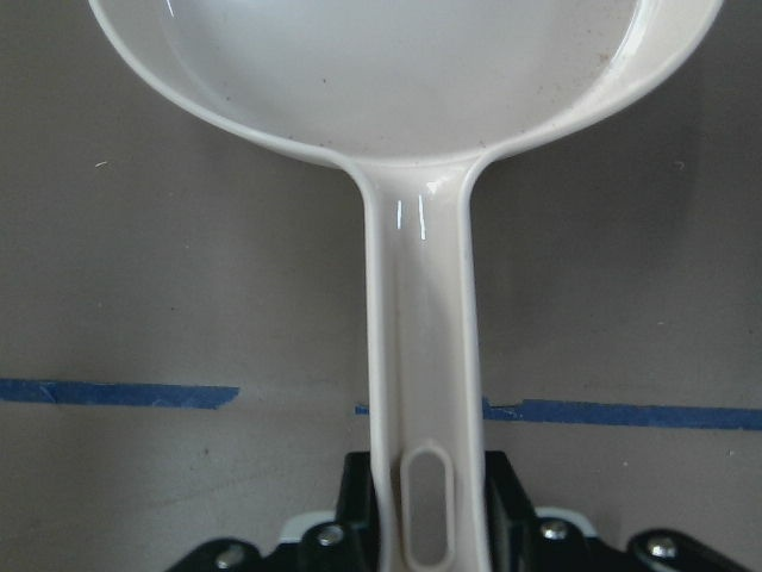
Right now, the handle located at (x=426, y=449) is 20 mm from the gripper tips.
